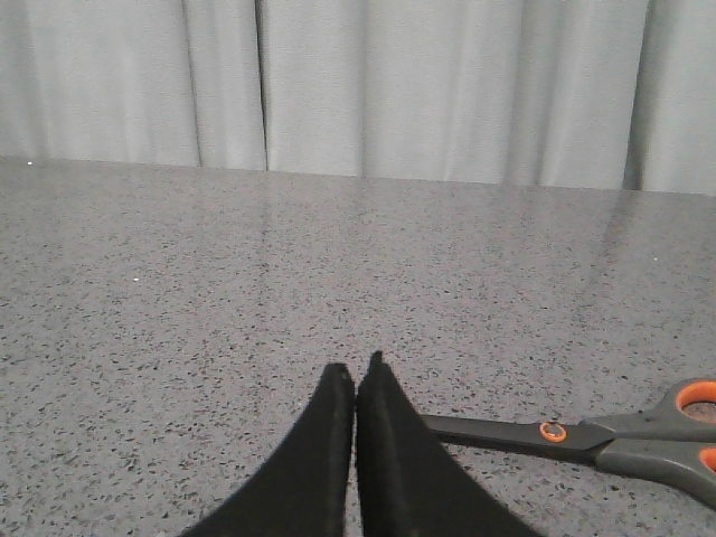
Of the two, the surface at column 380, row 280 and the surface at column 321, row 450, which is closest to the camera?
the surface at column 321, row 450

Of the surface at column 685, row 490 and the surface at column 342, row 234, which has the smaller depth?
the surface at column 685, row 490

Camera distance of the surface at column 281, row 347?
0.291 m

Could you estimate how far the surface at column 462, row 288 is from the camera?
0.369 m

